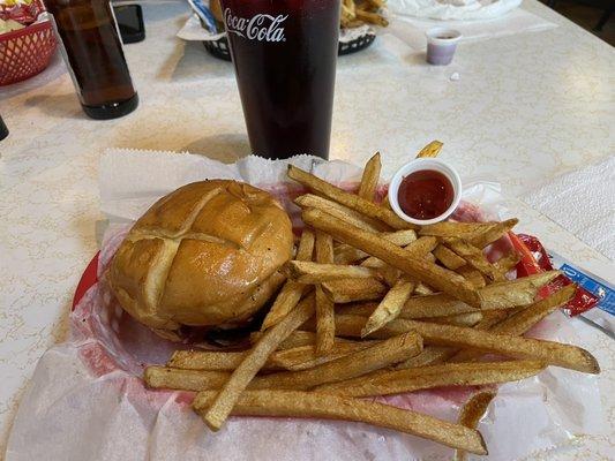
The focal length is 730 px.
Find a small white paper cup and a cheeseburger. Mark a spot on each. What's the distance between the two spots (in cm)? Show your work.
Small white paper cup: at (420, 167), depth ≈ 44.4 cm
Cheeseburger: at (203, 256), depth ≈ 39.2 cm
Offset in the image plane ≈ 13.5 cm
Depth offset = 44.4 − 39.2 = 5.2 cm
Distance = √(offset in the image plane² + depth offset²) = √(13.5² + 5.2²) = 14.5 cm
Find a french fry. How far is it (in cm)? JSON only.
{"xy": [347, 414], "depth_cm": 34.1}
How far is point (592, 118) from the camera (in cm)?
60.1
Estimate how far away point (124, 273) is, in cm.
40.1
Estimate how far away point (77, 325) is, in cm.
39.7
